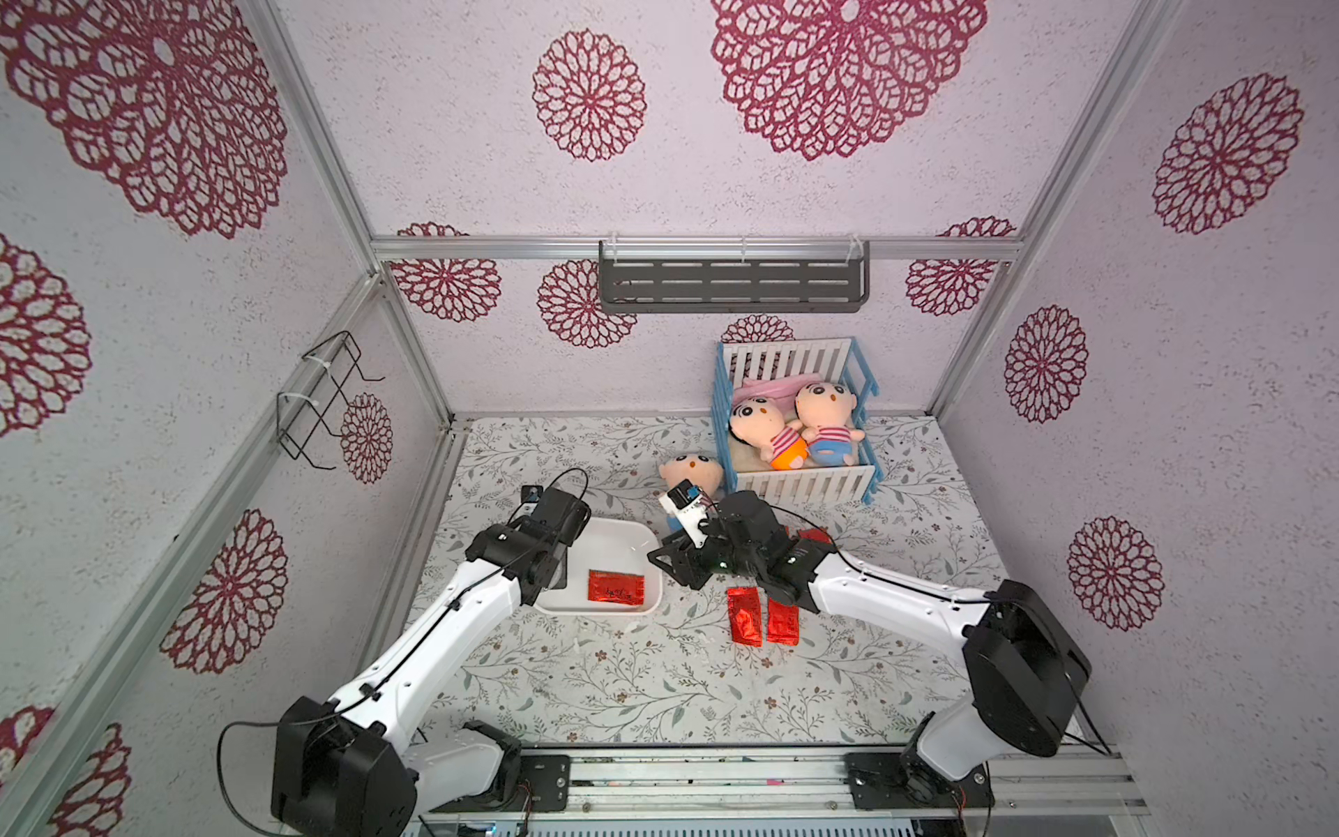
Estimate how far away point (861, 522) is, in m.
1.055
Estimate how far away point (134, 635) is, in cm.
51.9
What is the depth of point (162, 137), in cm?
57.4
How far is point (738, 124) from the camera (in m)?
0.818
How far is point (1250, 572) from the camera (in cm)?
60.9
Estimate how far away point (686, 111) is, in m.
0.798
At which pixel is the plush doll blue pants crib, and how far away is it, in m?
(828, 407), 1.027 m
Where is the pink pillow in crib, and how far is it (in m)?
(782, 390), 1.136 m
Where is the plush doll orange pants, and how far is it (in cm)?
(756, 421), 104.5 cm
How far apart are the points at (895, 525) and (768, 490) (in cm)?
27.1
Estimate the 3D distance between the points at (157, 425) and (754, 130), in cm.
88.6
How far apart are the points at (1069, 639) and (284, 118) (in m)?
1.180
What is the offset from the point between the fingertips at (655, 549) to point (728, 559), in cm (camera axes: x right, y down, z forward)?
10.2, -0.4, -10.3
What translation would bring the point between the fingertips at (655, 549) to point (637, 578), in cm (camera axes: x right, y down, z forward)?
-3.7, 7.5, 12.9
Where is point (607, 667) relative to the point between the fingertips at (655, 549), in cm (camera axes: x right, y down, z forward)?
-8.3, 20.6, 5.0
